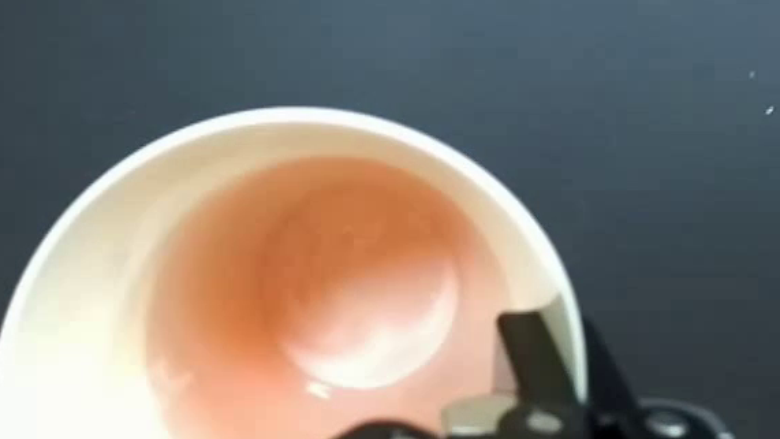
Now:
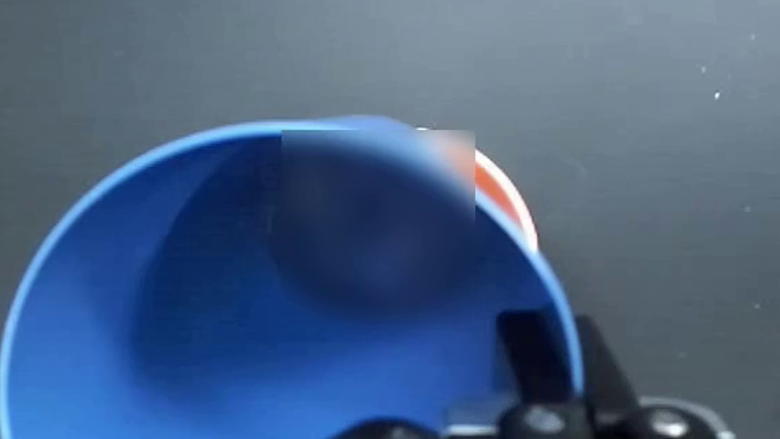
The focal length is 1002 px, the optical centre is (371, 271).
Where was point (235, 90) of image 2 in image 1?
[111, 89]
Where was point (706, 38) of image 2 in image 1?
[756, 35]
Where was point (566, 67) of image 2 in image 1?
[564, 69]
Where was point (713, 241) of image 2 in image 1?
[756, 309]
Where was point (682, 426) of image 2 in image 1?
on the gripper
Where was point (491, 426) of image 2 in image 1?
on the gripper
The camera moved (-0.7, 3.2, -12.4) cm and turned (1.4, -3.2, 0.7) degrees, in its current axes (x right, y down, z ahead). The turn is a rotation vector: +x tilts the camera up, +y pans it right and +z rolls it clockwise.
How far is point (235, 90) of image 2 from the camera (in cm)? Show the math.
In image 1: (111, 89)
Lens distortion: small
Corrected for the turn = (111, 89) rotated by (-1.4, 3.2, -0.7) degrees = (169, 119)
Disparity in x = 169 − 235 = -66 px
Pixels from centre = 169 − 371 = -202 px
Depth = (focal length × move right − pixels from centre × move ahead) / disparity = (1002 × (-0.7) − (-202) × (-12.4)) / (-66) = (-701.4 − 2504.8) / (-66) = -3206.2 / (-66) = 48.6 cm
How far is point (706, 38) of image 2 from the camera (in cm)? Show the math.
In image 1: (756, 35)
Lens distortion: small
Corrected for the turn = (756, 35) rotated by (-1.4, 3.2, -0.7) degrees = (816, 50)
Disparity in x = 816 − 706 = 110 px
Pixels from centre = 816 − 371 = 445 px
Depth = (focal length × move right − pixels from centre × move ahead) / disparity = (1002 × (-0.7) − 445 × (-12.4)) / 110 = (-701.4 − (-5518)) / 110 = 4816.6 / 110 = 43.8 cm
